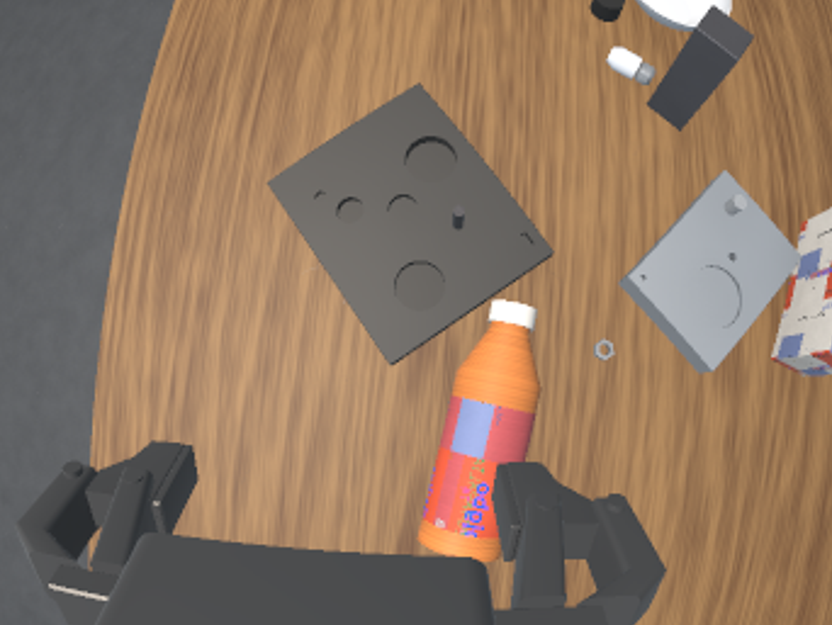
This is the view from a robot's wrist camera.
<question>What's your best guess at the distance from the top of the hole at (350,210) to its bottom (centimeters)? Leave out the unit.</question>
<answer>0.8</answer>
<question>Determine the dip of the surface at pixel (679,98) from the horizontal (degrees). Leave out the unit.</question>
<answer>90</answer>
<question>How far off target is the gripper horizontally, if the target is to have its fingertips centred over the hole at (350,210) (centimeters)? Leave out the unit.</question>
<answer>15.2</answer>
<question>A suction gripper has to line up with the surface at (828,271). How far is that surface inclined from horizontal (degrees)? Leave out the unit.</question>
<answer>90</answer>
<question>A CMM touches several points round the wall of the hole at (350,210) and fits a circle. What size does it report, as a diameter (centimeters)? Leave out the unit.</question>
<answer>2.0</answer>
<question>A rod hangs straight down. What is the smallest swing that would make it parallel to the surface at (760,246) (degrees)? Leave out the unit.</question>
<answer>90</answer>
